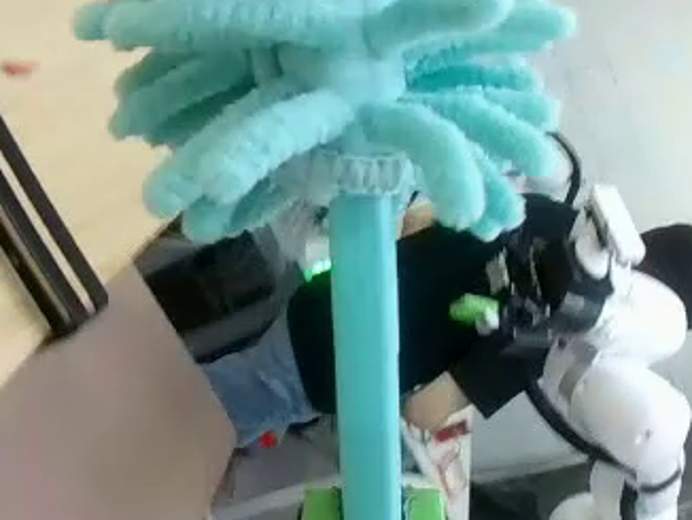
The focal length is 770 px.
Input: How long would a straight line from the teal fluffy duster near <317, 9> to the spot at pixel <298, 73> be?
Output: They're about 0.9 centimeters apart.
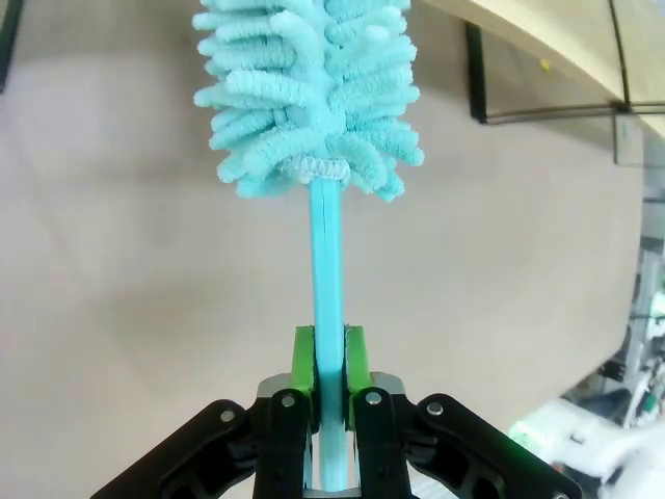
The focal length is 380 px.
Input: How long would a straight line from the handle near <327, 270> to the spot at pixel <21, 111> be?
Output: They're about 22.1 centimeters apart.
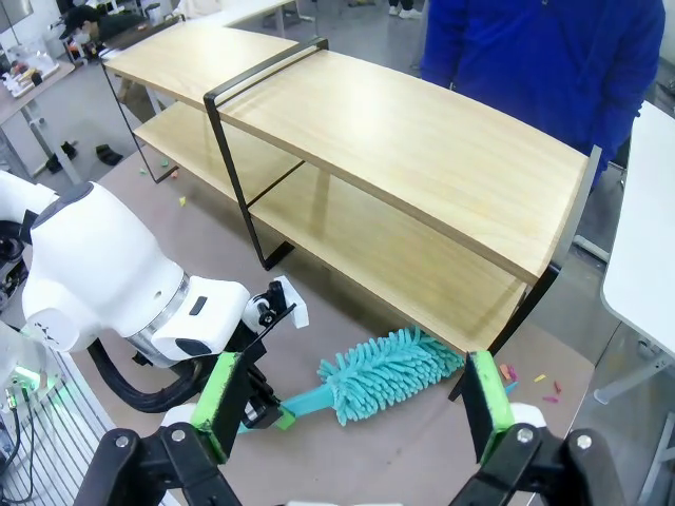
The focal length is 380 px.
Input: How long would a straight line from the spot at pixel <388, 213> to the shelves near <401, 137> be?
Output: They're about 19.5 centimeters apart.
